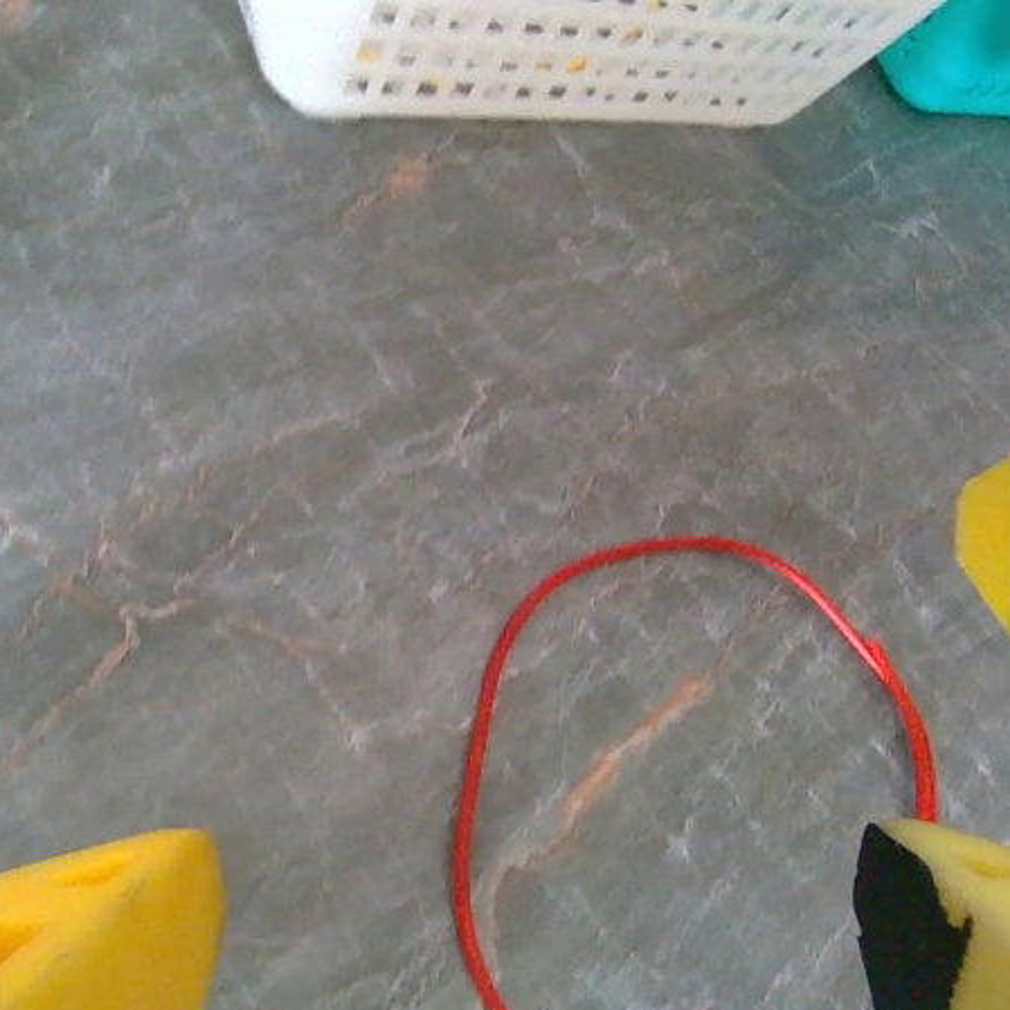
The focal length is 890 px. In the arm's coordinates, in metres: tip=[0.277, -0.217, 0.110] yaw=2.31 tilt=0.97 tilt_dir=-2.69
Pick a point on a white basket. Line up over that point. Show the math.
White basket: at (684, 61)
Where the gripper would land: (353, 923)
Gap right in the picture ≈ 0.073 m
Gap up in the picture ≈ 0.237 m
Picture right, in the arm's axes = (cos(yaw), sin(yaw)) = (cos(2.31), sin(2.31)) = (-0.674, 0.739)
Picture up, in the arm's axes = (-sin(yaw), cos(yaw)) = (-0.739, -0.674)
Move = gap right × picture right + gap up × picture up = 0.073 × (-0.674, 0.739) + 0.237 × (-0.739, -0.674) = (-0.224, -0.106) m
Goal = tip + move = (0.277, -0.217) + (-0.224, -0.106) = (0.053, -0.323) m
Length of the move = √((-0.224)² + (-0.106)²) = 0.248 m
Lined up before the move (within 0.02 m)? 0.248 ≥ 0.02, so no
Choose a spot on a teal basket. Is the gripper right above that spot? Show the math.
Teal basket: at (990, 57)
Where the gripper would land: (353, 923)
Gap right in the picture ≈ 0.213 m
Gap up in the picture ≈ 0.306 m
Picture right, in the arm's axes = (cos(yaw), sin(yaw)) = (cos(2.31), sin(2.31)) = (-0.674, 0.739)
Picture up, in the arm's axes = (-sin(yaw), cos(yaw)) = (-0.739, -0.674)
Move = gap right × picture right + gap up × picture up = 0.213 × (-0.674, 0.739) + 0.306 × (-0.739, -0.674) = (-0.370, -0.049) m
Goal = tip + move = (0.277, -0.217) + (-0.370, -0.049) = (-0.093, -0.266) m
Length of the move = √((-0.370)² + (-0.049)²) = 0.373 m
Lined up (within 0.02 m)? 0.373 ≥ 0.02, so no
